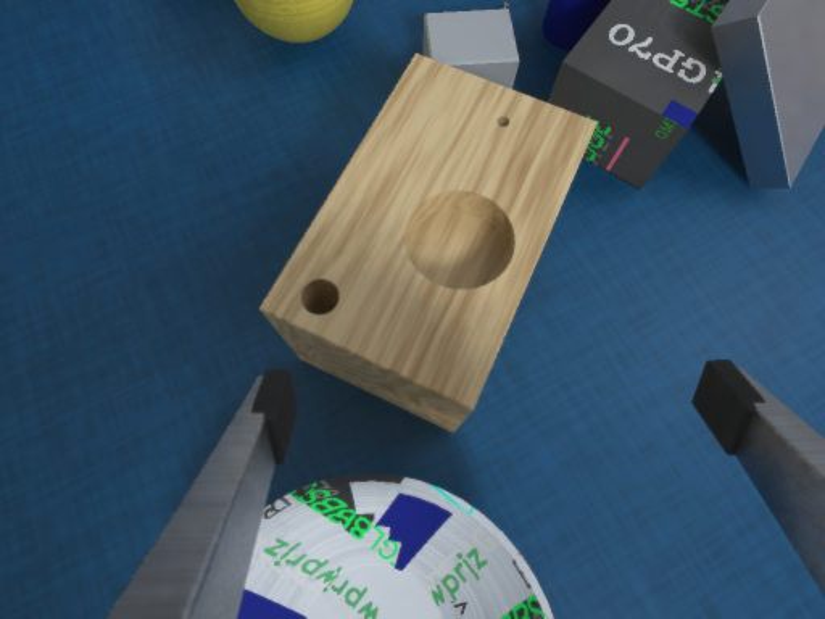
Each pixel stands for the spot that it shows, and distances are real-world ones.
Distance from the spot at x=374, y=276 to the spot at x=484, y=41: 15.6 cm
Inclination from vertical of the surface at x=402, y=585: 90 deg
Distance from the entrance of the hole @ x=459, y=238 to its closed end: 1.5 cm
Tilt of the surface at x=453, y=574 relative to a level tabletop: 49 deg
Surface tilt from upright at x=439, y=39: 89 deg
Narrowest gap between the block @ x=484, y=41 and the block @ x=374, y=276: 3.6 cm
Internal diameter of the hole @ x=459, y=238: 3.6 cm
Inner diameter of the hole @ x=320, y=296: 1.2 cm
